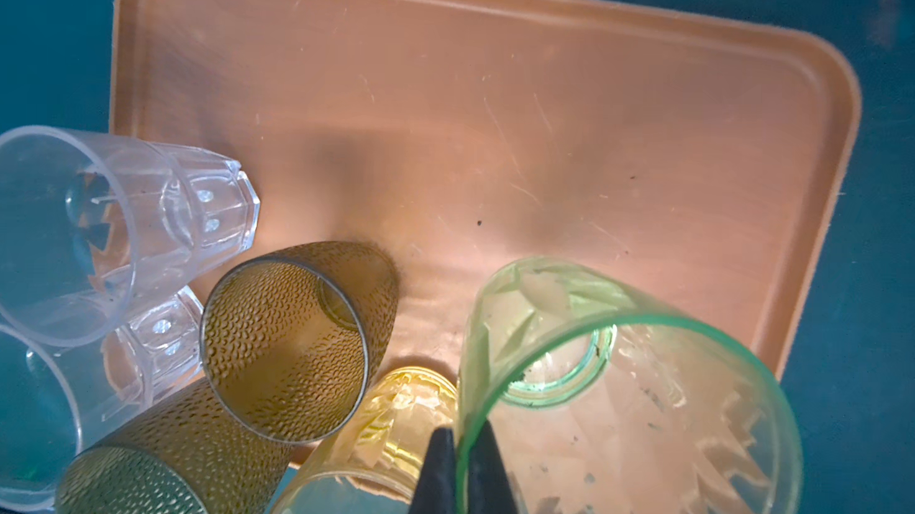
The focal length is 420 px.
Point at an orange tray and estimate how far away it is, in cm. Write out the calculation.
Location: (474, 125)
Edge pixels: (111, 130), (825, 229)
Size in the image = sqrt((825 - 111)^2 + (229 - 130)^2) = 721 px
Actual size: about 38.4 cm
Depth = focal length * actual size / size in the image = 420 * 38.4 / 721 = 22.4 cm
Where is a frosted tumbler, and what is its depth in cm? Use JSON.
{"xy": [110, 379], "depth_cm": 19.3}
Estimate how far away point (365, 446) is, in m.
0.17
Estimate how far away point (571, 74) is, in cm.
21.1
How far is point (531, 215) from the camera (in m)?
0.22
